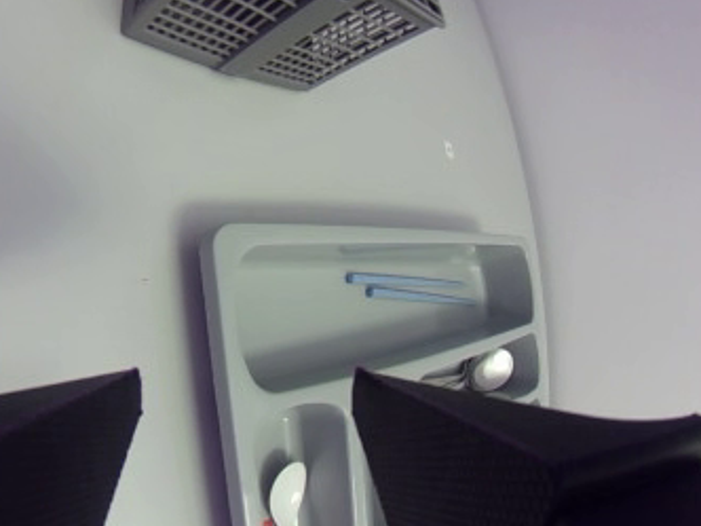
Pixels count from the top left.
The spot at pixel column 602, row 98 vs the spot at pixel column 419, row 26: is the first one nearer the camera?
no

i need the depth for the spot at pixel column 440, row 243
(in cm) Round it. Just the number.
34

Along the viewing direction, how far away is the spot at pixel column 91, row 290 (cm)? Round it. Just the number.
19

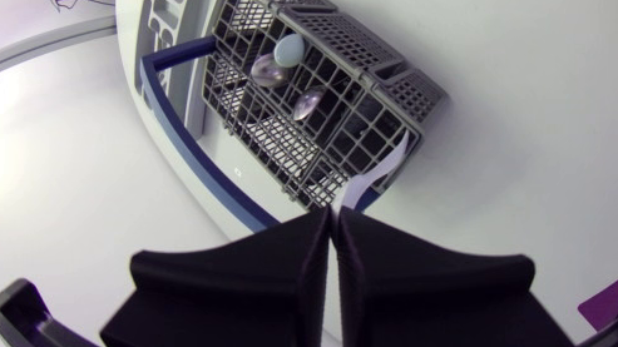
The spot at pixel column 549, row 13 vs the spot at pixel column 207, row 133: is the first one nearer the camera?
yes

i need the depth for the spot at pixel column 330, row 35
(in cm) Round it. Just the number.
22

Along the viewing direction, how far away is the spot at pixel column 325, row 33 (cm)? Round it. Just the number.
22

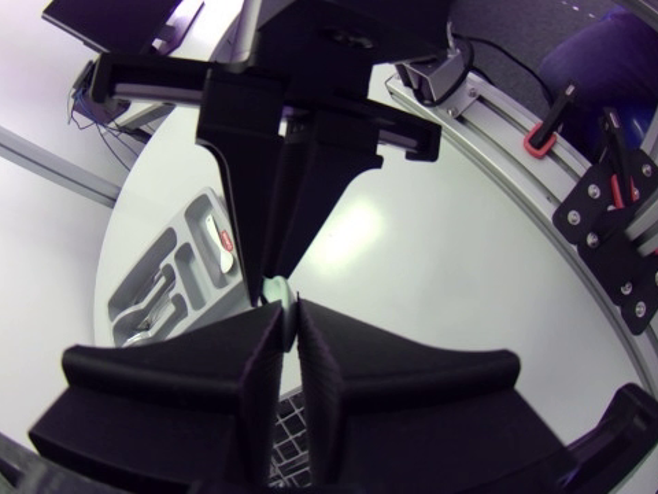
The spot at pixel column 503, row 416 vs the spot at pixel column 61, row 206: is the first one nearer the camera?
yes

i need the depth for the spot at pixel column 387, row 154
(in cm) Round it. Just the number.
39

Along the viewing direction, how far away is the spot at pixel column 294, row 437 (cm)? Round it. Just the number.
22

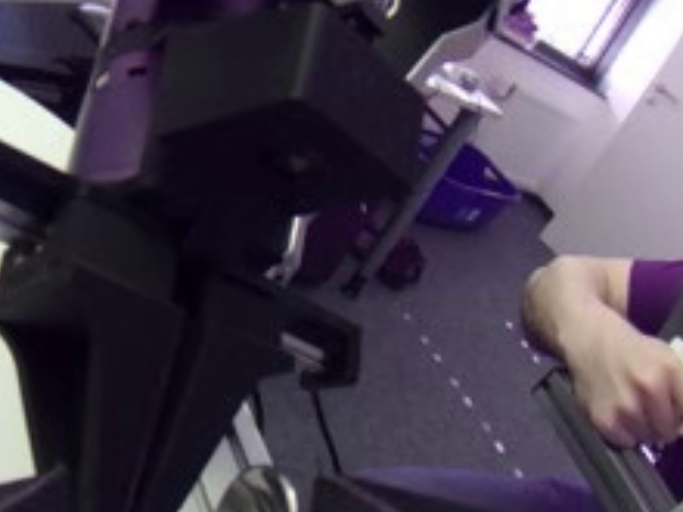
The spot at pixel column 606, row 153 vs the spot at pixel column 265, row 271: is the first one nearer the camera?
no

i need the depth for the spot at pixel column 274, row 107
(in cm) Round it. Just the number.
14

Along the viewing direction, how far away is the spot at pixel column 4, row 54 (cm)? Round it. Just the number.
157

